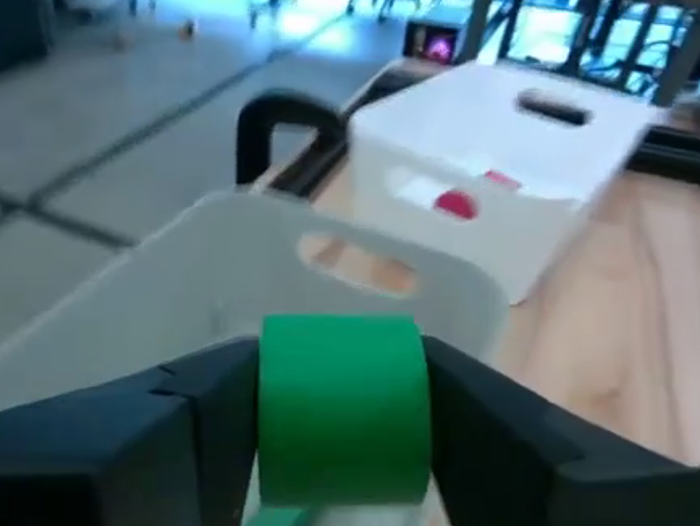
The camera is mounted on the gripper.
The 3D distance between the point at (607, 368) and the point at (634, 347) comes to 28 millimeters.
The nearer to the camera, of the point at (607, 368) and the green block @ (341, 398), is the green block @ (341, 398).
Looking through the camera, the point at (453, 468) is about 85 millimeters away.
